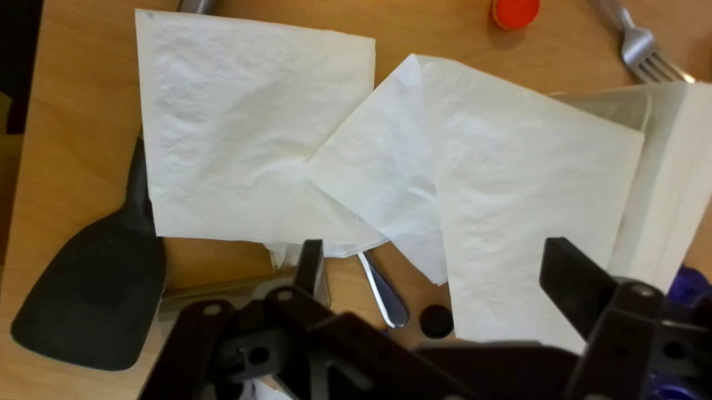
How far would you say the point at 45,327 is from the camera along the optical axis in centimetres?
30.1

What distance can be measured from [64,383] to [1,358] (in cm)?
5.4

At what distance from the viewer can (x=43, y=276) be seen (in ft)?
1.015

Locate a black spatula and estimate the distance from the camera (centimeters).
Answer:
(100,288), 31.2 centimeters

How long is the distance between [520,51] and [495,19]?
0.111ft

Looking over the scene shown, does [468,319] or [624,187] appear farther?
[468,319]

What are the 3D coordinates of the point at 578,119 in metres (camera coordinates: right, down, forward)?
(0.107, -0.041, 0.199)

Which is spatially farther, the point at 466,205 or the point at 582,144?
the point at 466,205

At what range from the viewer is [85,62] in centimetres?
30.3

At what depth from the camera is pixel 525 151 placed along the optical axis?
21.4cm

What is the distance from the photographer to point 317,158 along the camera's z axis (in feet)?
0.994

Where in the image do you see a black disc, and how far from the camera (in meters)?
(436, 321), 0.368 meters

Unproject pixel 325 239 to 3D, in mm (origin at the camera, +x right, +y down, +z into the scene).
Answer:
(-28, 30, 336)

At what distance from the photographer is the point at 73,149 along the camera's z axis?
1.036 ft

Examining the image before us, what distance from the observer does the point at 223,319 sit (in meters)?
0.103

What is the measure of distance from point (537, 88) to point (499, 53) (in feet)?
0.140

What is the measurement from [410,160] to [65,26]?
10.65 inches

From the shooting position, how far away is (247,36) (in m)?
0.278

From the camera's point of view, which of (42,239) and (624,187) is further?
(42,239)
